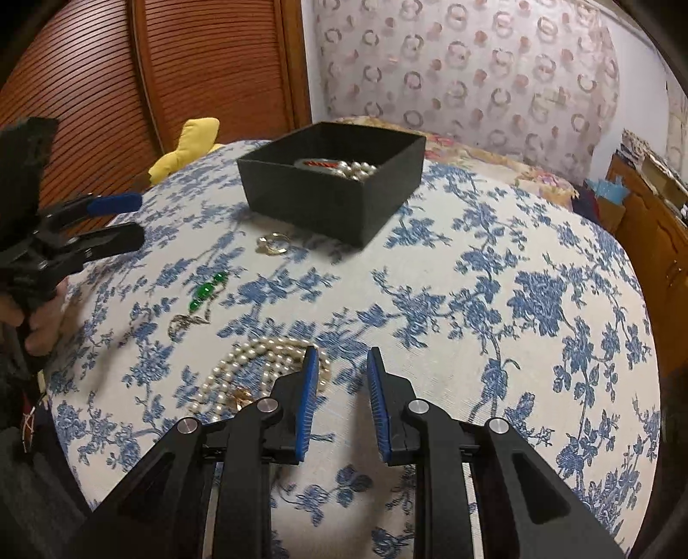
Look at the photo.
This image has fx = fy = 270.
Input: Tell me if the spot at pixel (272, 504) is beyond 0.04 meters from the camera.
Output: yes
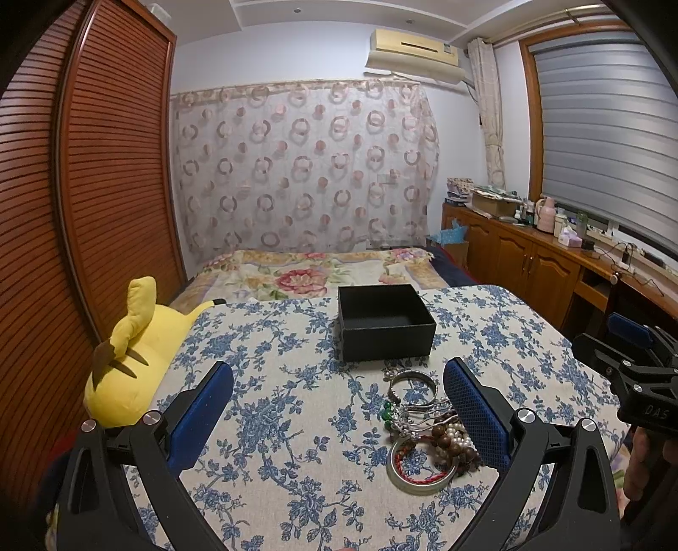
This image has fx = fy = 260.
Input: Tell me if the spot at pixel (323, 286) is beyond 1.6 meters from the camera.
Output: no
